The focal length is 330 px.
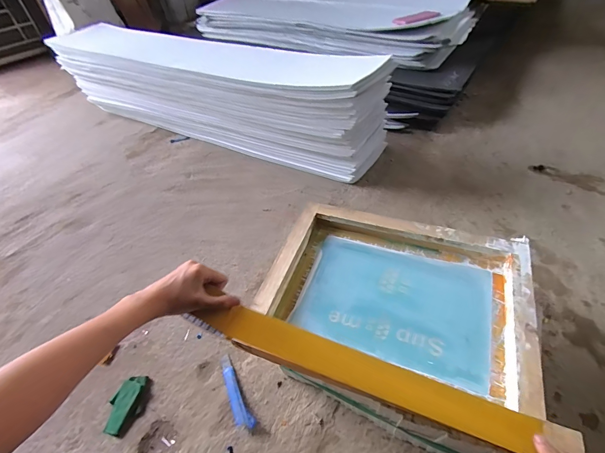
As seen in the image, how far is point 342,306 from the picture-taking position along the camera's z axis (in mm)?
633

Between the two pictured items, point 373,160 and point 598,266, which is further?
point 373,160

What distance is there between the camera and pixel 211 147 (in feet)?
4.279

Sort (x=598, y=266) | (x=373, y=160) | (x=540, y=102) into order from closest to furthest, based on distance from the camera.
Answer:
(x=598, y=266), (x=373, y=160), (x=540, y=102)

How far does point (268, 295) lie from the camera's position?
24.50 inches

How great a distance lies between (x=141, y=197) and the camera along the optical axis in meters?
1.123

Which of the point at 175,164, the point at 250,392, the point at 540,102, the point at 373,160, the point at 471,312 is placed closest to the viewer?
the point at 471,312

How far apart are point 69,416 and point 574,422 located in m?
0.956

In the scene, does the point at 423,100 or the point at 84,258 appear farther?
the point at 423,100

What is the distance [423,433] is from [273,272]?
367 millimetres

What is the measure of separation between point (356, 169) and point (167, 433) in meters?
0.838

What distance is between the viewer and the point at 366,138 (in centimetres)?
105.1

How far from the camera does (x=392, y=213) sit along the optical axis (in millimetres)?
1001

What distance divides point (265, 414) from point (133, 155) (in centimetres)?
108.1

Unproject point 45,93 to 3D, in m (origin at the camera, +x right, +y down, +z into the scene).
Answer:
(-1.399, -0.726, 1.806)

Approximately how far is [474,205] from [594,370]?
48.7 cm

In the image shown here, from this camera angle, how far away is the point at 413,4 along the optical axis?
1.940m

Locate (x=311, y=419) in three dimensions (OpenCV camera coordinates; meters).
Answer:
(0.016, 0.369, 0.632)

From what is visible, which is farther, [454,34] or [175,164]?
[454,34]

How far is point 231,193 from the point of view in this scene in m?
1.109

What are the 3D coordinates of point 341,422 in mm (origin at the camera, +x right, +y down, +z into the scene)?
(73, 371, 626)

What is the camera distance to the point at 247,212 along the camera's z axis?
3.412 ft

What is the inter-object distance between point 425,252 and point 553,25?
76.57 inches
